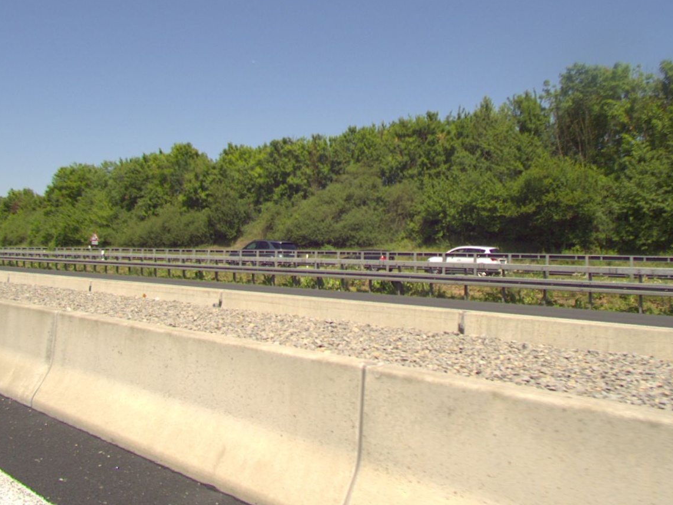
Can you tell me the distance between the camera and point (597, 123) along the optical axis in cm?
4077

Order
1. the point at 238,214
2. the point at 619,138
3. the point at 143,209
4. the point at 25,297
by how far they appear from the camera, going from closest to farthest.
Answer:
the point at 25,297 < the point at 619,138 < the point at 238,214 < the point at 143,209

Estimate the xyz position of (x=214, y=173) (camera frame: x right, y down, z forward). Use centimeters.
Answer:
(-1405, -888, 6698)

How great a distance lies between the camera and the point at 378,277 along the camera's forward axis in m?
21.8

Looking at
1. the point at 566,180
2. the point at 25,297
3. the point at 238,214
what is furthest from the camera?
the point at 238,214

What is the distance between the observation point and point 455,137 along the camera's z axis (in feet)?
170

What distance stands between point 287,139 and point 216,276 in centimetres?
3357

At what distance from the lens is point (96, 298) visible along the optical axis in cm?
884

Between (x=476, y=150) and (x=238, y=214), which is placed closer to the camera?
(x=476, y=150)

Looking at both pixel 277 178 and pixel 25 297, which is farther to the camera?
pixel 277 178

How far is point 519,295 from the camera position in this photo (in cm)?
1905

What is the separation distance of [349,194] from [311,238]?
5076 mm

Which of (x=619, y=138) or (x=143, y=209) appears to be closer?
(x=619, y=138)

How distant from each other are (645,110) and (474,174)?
11.2 metres

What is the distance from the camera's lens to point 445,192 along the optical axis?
43811 millimetres

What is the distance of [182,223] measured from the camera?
65.2 metres

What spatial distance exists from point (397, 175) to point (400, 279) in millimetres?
33184

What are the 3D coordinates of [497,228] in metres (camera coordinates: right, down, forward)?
(11.38, -1.67, 41.94)

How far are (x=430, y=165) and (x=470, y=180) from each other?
7356 millimetres

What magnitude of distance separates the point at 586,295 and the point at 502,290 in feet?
9.11

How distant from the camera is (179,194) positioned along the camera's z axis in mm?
72087

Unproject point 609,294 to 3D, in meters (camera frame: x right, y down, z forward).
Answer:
(8.66, 1.28, 19.05)

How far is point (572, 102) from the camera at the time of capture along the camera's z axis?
42300 mm
